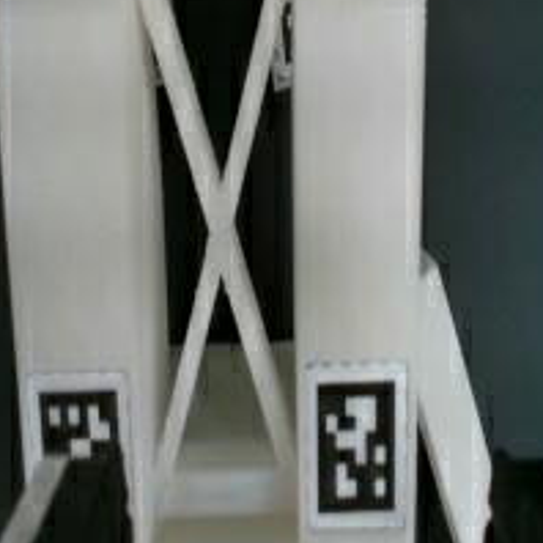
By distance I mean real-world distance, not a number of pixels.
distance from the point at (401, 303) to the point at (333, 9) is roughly 4.5 centimetres
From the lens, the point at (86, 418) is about 11.7 centimetres away.
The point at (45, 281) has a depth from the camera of 11.3 centimetres.
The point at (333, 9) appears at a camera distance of 10.2 centimetres.
